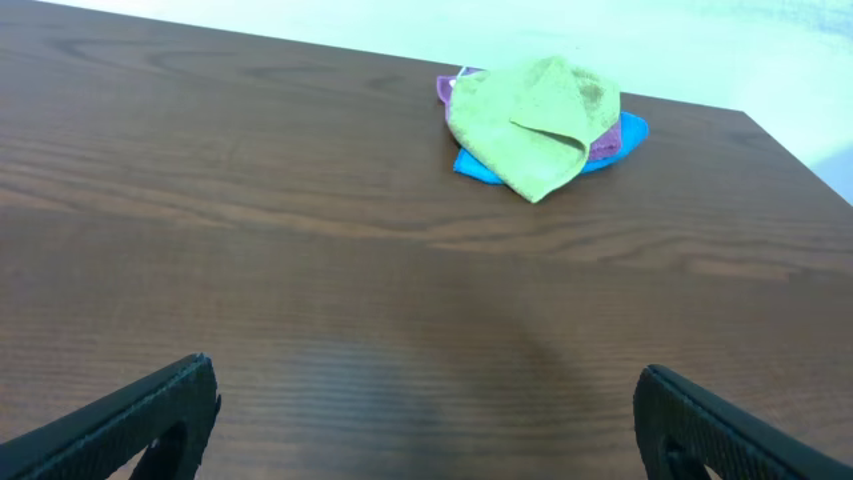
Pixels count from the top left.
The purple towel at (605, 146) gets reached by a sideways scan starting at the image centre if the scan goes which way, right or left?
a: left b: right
b
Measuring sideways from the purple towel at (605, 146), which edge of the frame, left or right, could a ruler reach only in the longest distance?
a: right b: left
b
